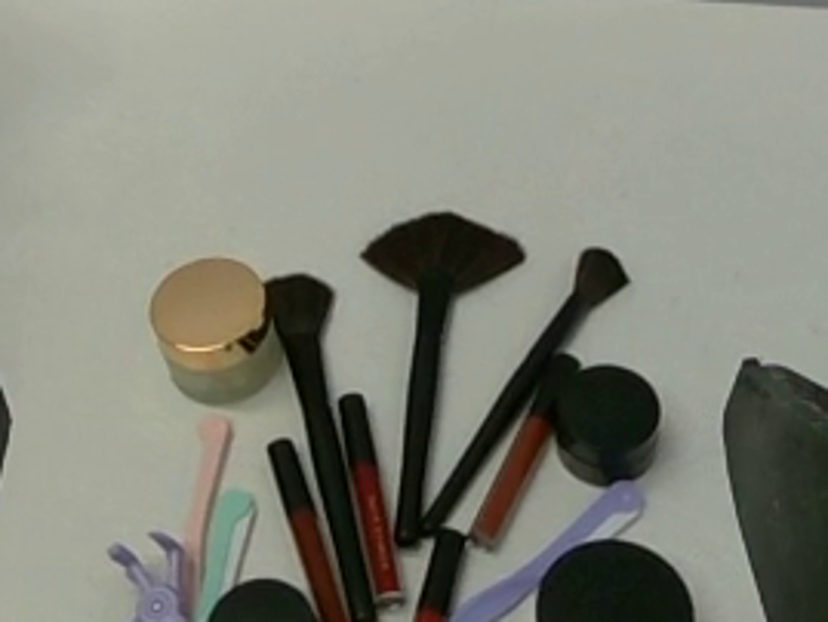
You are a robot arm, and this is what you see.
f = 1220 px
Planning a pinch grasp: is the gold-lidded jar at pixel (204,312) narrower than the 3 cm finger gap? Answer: no
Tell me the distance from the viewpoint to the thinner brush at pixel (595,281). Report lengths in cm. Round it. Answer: 61 cm
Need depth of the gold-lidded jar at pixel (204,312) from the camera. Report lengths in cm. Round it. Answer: 57 cm
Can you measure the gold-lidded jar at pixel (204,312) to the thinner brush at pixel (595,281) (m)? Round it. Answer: 0.19 m
